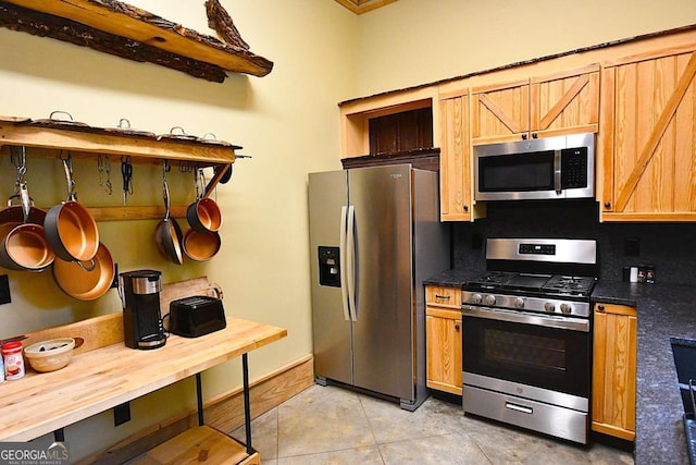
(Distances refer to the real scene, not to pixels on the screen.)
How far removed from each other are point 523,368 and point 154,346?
2.10m

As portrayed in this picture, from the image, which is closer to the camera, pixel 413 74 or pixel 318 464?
pixel 318 464

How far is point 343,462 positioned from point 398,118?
8.75 feet

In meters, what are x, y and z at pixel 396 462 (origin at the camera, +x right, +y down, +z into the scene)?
(0.27, 1.30, 2.22)

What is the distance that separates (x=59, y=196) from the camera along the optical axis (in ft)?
6.03

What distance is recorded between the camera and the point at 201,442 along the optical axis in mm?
2107

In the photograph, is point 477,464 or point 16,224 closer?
point 16,224

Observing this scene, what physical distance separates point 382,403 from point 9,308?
2.28 m

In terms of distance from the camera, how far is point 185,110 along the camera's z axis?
2.32 meters

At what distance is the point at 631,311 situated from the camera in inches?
83.0

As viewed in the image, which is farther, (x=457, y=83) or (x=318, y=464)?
(x=457, y=83)

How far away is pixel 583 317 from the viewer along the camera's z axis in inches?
87.1

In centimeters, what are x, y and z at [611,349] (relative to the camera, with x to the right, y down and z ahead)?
(147, 65, 220)

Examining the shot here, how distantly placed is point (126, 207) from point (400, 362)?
198 centimetres

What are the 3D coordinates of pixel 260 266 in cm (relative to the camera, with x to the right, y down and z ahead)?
(-62, 24, 277)

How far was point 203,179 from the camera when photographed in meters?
2.40

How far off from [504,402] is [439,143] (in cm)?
180

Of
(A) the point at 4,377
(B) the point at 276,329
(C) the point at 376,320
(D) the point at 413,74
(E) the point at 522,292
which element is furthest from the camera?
(D) the point at 413,74

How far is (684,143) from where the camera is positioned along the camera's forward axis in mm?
2133

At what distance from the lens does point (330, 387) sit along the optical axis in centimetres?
316

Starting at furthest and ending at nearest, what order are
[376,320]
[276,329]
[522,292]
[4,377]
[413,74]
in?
[413,74] > [376,320] > [522,292] > [276,329] > [4,377]

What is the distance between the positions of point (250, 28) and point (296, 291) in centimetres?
190

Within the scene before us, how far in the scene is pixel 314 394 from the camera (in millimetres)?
3045
